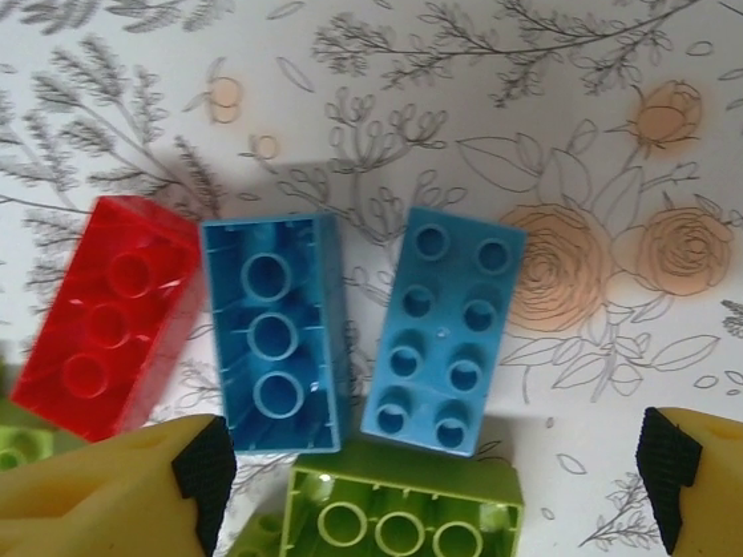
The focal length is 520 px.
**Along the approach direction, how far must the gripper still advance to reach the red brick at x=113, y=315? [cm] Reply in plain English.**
About 5.4cm along the axis.

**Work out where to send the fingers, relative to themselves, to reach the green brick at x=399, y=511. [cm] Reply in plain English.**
0.9cm left, 5.4cm down and 2.6cm forward.

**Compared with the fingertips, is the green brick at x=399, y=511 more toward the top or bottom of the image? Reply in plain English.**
The green brick at x=399, y=511 is closer to the bottom edge than the fingertips.

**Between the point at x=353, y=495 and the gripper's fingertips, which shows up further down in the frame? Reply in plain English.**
In the frame, the point at x=353, y=495 appears further down.

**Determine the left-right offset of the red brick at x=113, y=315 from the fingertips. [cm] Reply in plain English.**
About 9.0cm left, I think.

